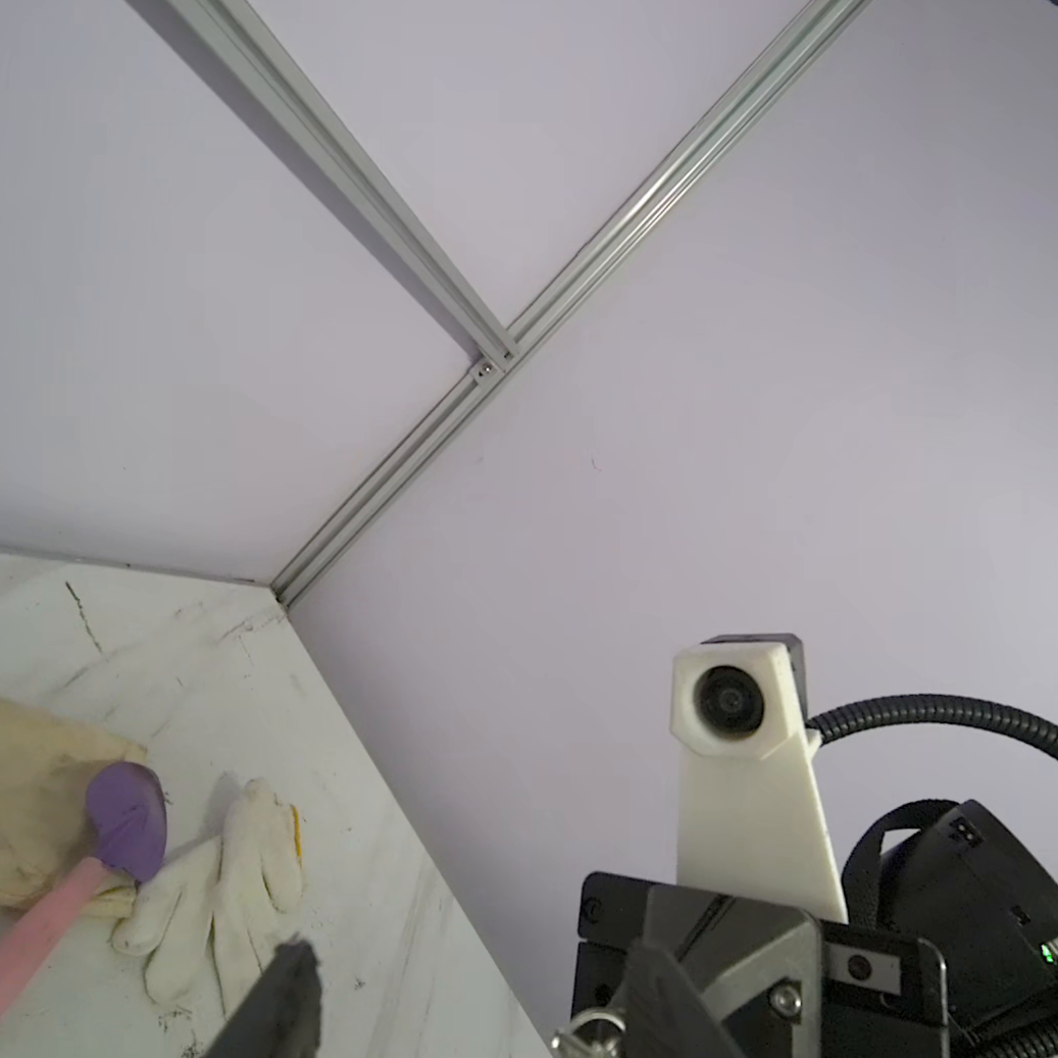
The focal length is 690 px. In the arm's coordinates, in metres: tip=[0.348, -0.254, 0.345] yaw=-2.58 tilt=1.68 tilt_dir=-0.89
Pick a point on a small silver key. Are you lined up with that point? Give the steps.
Small silver key: at (589, 1056)
Spot straight below the gripper: below the picture
Gap right in the picture ~ 0.050 m
Gap up in the picture ~ 0.031 m
Picture right, in the arm's axes = (cos(yaw), sin(yaw)) = (cos(-2.58), sin(-2.58)) = (-0.846, -0.533)
Picture up, in the arm's axes = (-sin(yaw), cos(yaw)) = (0.533, -0.846)
Move = gap right * picture right + gap up * picture up = 0.050 * (-0.846, -0.533) + 0.031 * (0.533, -0.846) = (-0.026, -0.053) m
Target = tip + move = (0.348, -0.254) + (-0.026, -0.053) = (0.322, -0.307) m
Length of the move = sqrt((-0.026)**2 + (-0.053)**2) = 0.059 m
Lined up (within 0.02 m)? 0.059 >= 0.02, so no
